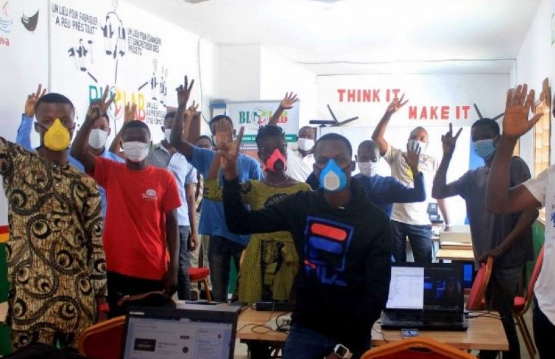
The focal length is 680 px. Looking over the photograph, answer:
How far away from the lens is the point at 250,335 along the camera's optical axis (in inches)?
127

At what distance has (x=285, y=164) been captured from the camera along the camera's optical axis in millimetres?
3890

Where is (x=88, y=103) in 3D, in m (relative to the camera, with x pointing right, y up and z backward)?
(-1.83, 0.73, -6.62)

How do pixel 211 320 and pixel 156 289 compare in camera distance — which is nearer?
pixel 211 320

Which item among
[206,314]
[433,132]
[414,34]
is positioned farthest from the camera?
[433,132]

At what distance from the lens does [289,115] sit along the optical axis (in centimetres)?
903

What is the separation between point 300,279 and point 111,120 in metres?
4.56

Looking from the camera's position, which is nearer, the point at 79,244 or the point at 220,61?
the point at 79,244

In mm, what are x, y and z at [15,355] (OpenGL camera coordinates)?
(-861, -578, -2247)

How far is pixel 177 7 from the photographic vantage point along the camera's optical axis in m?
7.88

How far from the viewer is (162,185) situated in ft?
13.5

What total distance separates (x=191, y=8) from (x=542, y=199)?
18.7 ft

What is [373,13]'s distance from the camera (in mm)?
8107

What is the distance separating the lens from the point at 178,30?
8965 mm

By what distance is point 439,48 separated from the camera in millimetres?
10519

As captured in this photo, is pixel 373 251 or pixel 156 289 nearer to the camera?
pixel 373 251

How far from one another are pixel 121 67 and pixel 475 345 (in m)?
5.25

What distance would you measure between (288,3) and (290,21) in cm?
97

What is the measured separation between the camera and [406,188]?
4.43m

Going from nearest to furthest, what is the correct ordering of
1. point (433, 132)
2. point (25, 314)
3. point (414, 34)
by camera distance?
point (25, 314)
point (414, 34)
point (433, 132)

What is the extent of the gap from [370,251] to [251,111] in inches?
266

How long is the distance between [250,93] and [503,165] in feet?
24.1

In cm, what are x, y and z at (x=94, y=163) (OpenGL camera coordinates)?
(-108, 9, -404)
